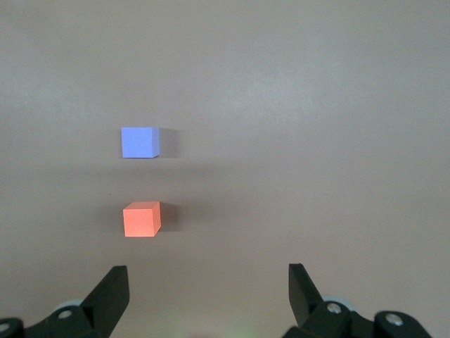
<question>What depth would a depth sensor at the camera report for the purple block at (140, 142)? Spell it out.</question>
<answer>fifty-four centimetres</answer>
<question>How wide does the orange block at (140, 219) measure? Spell it out.</question>
<answer>eight centimetres</answer>
<question>what's the real distance the orange block at (140, 219) to the purple block at (140, 142)
Spell it out.</question>
<answer>sixteen centimetres</answer>
